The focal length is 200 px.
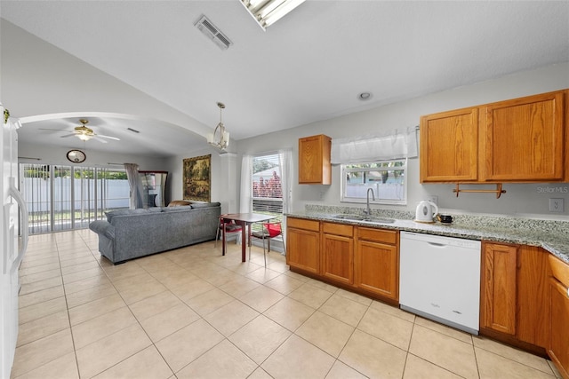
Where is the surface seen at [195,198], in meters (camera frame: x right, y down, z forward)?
(-2.73, 0.27, 6.22)

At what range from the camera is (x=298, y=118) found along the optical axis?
11.1ft

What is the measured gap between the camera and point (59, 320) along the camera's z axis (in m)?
1.94

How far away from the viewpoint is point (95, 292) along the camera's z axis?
246cm

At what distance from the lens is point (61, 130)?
4.44 metres

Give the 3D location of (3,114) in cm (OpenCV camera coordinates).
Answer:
(-162, -43, 117)

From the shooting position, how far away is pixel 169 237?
396 cm

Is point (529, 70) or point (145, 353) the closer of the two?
point (145, 353)

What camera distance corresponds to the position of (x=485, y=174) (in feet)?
6.15

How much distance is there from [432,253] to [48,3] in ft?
14.6

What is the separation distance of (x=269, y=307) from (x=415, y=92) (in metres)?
2.96

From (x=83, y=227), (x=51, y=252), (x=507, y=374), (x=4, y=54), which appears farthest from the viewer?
(x=83, y=227)

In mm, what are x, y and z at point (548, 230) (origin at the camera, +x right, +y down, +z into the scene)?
(2369, 366, 1821)

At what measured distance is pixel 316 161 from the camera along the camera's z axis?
3082mm

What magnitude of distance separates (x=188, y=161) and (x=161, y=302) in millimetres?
4933

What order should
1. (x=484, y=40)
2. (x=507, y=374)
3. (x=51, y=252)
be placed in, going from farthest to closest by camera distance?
(x=51, y=252)
(x=484, y=40)
(x=507, y=374)

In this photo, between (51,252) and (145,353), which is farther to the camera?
(51,252)

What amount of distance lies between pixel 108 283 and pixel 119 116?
96.1 inches

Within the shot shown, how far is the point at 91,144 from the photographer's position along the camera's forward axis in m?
5.79

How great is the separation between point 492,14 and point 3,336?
153 inches

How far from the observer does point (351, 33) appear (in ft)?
6.07

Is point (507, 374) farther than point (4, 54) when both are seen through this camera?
No

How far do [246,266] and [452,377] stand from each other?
2.56 m
